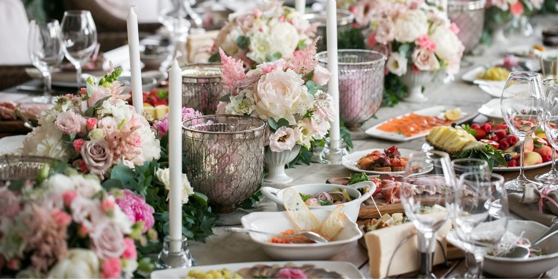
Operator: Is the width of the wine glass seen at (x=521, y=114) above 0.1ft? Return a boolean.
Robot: true
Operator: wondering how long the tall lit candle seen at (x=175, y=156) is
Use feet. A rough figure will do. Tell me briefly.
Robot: close to 1ft
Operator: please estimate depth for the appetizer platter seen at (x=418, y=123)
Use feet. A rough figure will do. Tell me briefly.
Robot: About 8ft from the camera.
